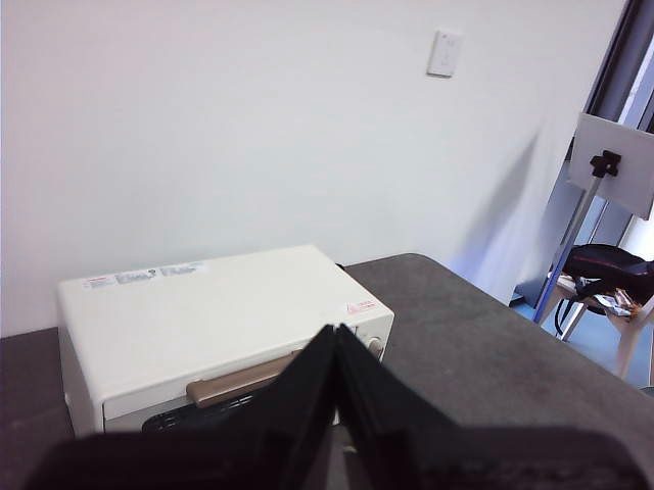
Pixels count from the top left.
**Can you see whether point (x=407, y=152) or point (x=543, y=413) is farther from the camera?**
Point (x=407, y=152)

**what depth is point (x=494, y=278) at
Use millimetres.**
1633 millimeters

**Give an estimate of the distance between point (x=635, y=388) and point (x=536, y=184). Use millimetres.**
783 millimeters

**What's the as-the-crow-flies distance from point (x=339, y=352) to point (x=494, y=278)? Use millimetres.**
1625 millimeters

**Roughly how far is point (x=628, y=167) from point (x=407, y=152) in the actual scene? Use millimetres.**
592 millimeters

